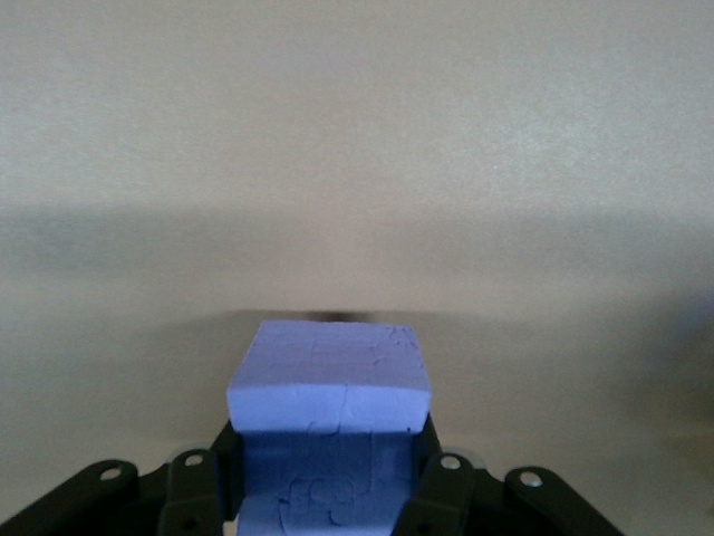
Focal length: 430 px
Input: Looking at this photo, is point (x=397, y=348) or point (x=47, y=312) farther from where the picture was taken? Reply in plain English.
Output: Of point (x=397, y=348) and point (x=47, y=312), the one sitting further away is point (x=47, y=312).
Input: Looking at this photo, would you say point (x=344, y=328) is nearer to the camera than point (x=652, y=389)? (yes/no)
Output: yes
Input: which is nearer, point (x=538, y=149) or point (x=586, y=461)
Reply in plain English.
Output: When point (x=538, y=149) and point (x=586, y=461) are compared by distance to the camera, the closer is point (x=538, y=149).
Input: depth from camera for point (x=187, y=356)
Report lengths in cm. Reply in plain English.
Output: The distance from the camera to point (x=187, y=356) is 21.6 centimetres.
